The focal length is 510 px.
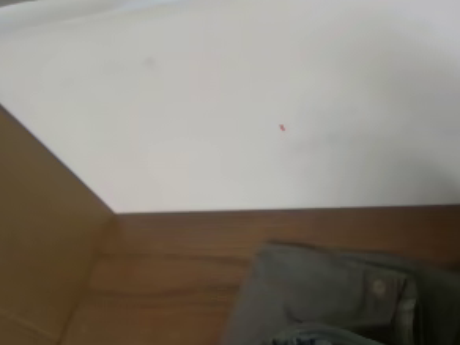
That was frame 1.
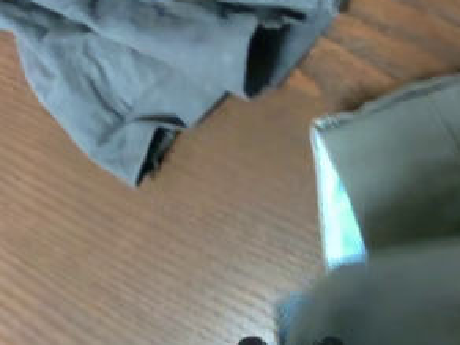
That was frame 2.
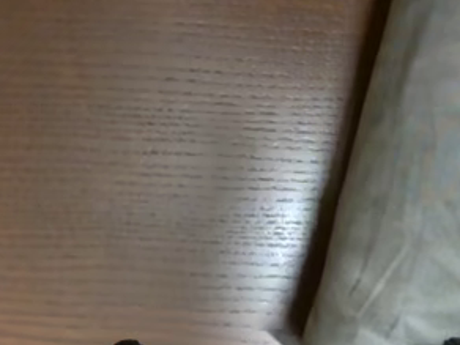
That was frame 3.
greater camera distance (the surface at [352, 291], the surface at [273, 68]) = the surface at [352, 291]
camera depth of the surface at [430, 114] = 0.19m
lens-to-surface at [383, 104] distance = 0.19m
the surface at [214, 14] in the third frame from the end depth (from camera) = 0.50m
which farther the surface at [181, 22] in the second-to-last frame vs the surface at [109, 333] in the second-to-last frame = the surface at [109, 333] in the second-to-last frame
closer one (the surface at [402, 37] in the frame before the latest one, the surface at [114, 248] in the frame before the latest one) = the surface at [402, 37] in the frame before the latest one
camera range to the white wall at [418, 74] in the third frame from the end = 0.48m
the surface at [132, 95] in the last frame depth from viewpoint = 0.20m
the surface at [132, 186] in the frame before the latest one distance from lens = 0.20m
